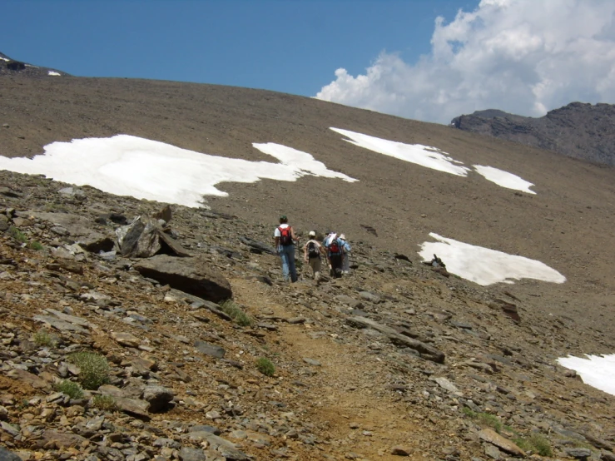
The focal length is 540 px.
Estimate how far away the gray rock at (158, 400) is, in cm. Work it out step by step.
Edges: (142, 395), (174, 395)
Actual span ≈ 35.7 cm
Span in pixels = 174 - 142 = 32 px
Depth = focal length * actual span / span in pixels = 540 * 35.7 / 32 = 602.4 cm
